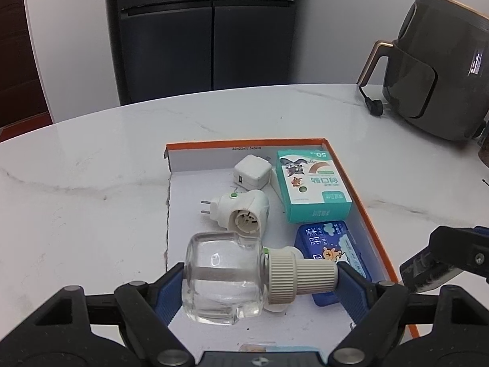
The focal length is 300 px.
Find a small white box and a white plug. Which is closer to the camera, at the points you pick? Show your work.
Small white box: pixel (251, 173), depth ≈ 38.3 cm
White plug: pixel (242, 213), depth ≈ 31.1 cm
Comparison: 31.1 < 38.3
Answer: white plug
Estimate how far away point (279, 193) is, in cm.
38.9
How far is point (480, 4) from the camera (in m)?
0.489
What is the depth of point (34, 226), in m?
0.324
